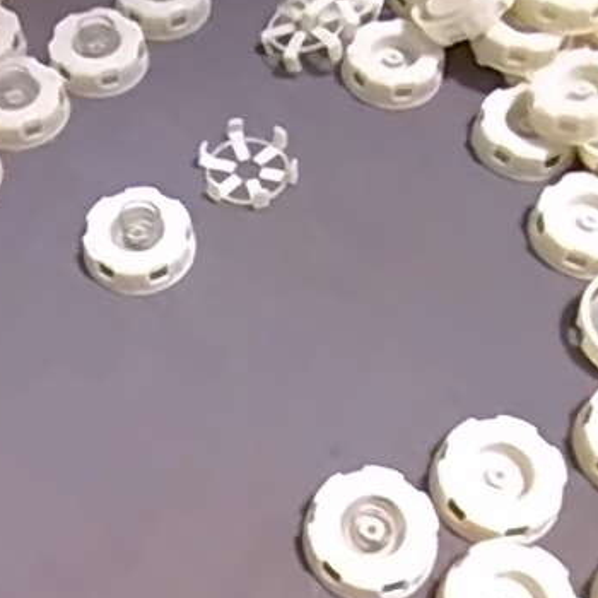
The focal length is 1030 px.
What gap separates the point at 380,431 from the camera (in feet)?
1.771

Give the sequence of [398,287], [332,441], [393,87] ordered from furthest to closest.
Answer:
[393,87], [398,287], [332,441]

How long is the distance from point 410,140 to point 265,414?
0.690ft

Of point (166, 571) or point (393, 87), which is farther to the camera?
point (393, 87)

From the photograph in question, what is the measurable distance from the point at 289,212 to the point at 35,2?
0.848ft

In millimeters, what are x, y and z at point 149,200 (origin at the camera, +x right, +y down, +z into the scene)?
(-86, -56, 587)

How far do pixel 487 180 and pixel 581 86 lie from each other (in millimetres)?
76

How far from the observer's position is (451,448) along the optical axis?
51.3 cm

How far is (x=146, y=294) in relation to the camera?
57.7 centimetres

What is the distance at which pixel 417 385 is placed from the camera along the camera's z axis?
1.826 ft

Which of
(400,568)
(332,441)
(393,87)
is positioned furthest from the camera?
(393,87)

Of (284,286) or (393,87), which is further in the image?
(393,87)

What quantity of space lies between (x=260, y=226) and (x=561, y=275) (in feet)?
0.571

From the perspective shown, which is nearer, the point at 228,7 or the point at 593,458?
the point at 593,458

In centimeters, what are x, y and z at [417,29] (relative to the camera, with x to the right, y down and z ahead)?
(7.6, -17.2, 66.9)

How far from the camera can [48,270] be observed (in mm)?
594

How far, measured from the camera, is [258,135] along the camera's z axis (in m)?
0.642

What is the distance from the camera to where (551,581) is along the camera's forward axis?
47.6 centimetres

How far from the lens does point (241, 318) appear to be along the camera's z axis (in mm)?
580

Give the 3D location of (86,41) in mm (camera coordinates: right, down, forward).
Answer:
(-138, -167, 663)

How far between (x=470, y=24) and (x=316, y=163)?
0.421 feet

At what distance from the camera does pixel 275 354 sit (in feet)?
1.863

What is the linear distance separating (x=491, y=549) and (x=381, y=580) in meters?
0.053
